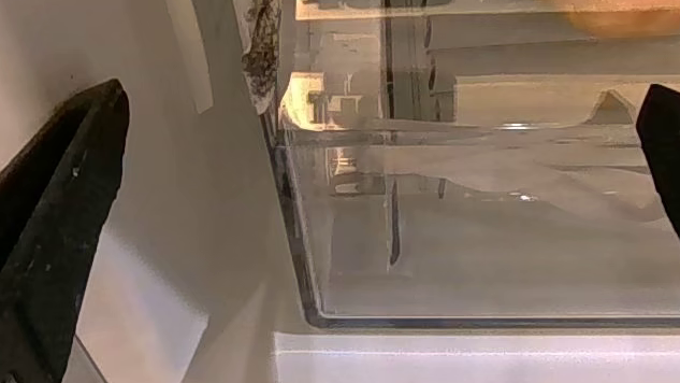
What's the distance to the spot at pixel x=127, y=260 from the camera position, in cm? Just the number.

15.8

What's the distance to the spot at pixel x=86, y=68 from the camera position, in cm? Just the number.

12.1

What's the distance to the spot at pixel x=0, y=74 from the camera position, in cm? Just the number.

11.3

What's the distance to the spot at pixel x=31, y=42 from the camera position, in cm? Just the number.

11.4

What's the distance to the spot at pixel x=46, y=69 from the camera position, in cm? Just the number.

11.4

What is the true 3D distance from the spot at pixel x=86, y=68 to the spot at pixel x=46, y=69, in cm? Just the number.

0.8

